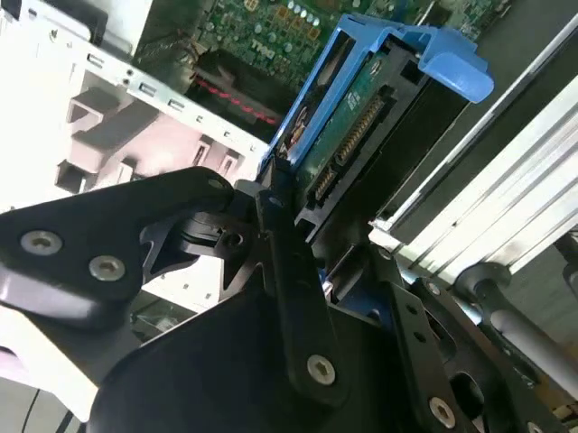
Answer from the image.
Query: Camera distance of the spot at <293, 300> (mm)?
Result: 76
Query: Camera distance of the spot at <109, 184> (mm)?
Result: 484
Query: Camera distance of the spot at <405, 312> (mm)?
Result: 91
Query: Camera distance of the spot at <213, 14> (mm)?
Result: 360
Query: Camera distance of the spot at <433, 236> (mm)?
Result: 515
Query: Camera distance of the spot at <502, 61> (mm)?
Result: 279
